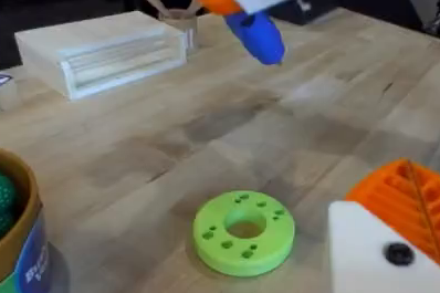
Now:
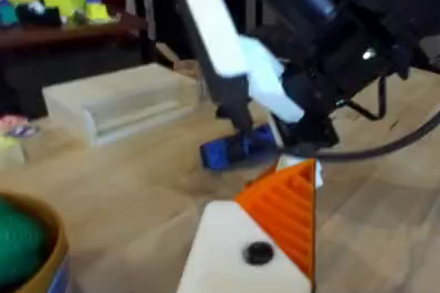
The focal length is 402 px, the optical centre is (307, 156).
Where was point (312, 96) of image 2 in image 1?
moved
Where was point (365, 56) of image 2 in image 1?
moved
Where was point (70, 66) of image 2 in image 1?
[47, 15]
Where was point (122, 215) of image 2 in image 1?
[102, 173]
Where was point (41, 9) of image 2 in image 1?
out of view
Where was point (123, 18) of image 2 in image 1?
out of view
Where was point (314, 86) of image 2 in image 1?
moved
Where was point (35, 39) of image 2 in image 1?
out of view
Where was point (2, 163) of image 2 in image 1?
out of view
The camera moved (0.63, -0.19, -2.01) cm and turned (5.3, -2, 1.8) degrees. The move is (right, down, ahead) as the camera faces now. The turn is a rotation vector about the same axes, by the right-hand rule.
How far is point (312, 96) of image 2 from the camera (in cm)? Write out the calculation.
Same point in image 1: it moved, so can't triangulate
Depth by eye ≈ 38.6 cm
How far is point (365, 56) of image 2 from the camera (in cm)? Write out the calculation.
Same point in image 1: it moved, so can't triangulate
Depth by eye ≈ 36.0 cm
